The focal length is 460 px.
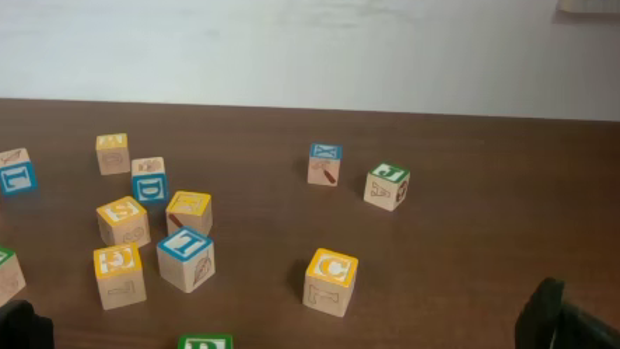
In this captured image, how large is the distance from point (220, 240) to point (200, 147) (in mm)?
166

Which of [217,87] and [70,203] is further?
[217,87]

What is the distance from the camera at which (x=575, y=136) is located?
60.9 centimetres

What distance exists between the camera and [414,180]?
1.600 ft

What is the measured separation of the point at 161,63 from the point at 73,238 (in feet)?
0.99

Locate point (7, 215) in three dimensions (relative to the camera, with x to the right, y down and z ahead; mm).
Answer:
(-271, 37, 379)

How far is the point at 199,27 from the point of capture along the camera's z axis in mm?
562

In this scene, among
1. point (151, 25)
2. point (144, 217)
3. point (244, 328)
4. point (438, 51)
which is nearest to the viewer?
point (244, 328)

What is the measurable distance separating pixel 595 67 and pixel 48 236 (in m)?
0.67

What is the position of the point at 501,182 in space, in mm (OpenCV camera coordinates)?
(197, 8, 496)

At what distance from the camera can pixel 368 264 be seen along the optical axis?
0.37 m

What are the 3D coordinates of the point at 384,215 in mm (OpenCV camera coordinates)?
(66, 37, 428)

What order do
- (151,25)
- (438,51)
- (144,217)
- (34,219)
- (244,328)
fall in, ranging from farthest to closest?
(438,51) > (151,25) > (34,219) > (144,217) > (244,328)

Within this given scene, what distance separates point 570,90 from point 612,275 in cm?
33.4

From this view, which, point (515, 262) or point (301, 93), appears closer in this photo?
point (515, 262)

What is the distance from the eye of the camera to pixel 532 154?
21.94 inches

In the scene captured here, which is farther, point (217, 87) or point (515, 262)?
point (217, 87)

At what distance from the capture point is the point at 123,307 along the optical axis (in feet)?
1.00

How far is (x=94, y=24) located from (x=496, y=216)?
515 mm

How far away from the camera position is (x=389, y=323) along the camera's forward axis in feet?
1.04

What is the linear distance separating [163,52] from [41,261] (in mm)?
333

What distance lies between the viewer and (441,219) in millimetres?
429

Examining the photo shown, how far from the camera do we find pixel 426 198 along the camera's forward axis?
45.7 centimetres
